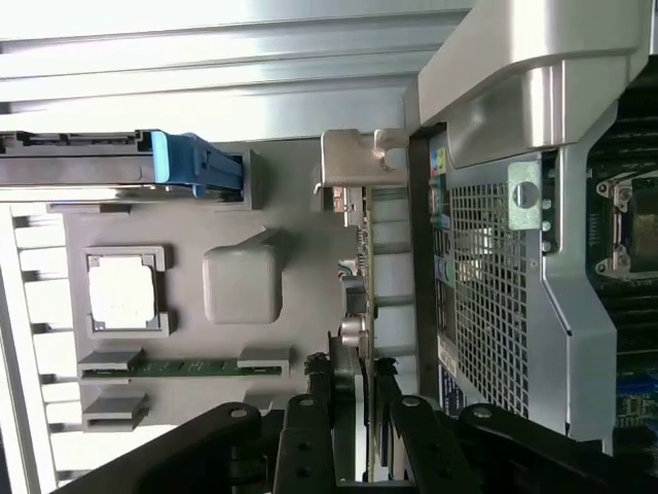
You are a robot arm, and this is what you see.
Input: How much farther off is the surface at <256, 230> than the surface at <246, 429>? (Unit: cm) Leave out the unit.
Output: 19.5
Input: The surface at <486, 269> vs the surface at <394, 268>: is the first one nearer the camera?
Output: yes
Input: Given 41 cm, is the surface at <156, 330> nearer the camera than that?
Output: yes
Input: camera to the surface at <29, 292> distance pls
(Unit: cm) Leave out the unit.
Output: 29.9
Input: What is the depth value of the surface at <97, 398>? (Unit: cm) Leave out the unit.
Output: 29.8
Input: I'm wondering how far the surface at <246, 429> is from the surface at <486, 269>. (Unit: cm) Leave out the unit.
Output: 14.6
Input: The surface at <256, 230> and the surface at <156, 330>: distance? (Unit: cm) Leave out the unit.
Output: 10.0
